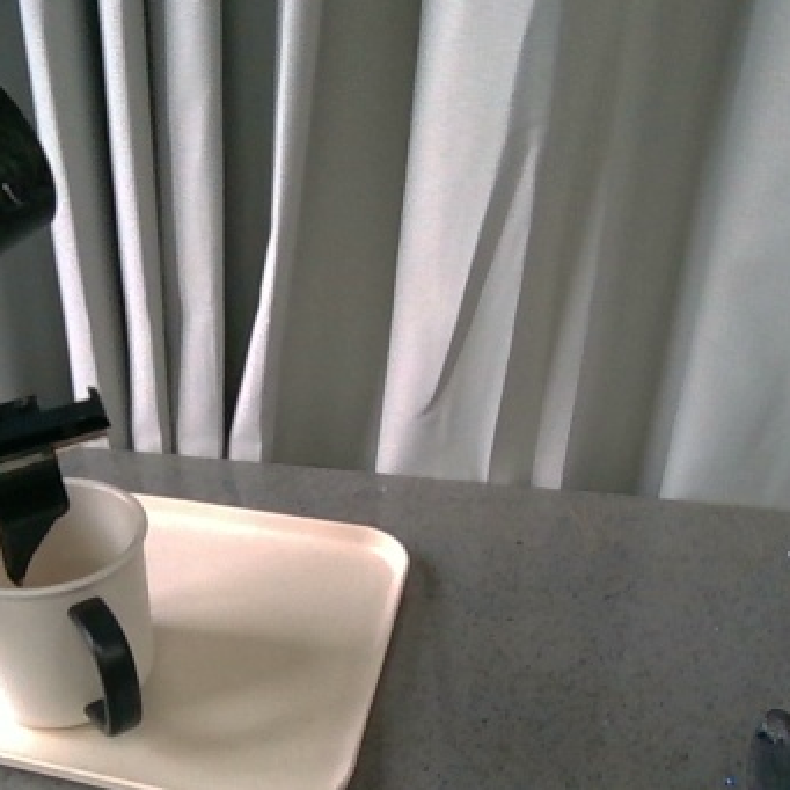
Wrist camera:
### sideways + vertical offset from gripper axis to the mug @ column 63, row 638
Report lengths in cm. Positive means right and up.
[-10.6, -16.7]

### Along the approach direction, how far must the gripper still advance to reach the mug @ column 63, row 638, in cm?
24.0

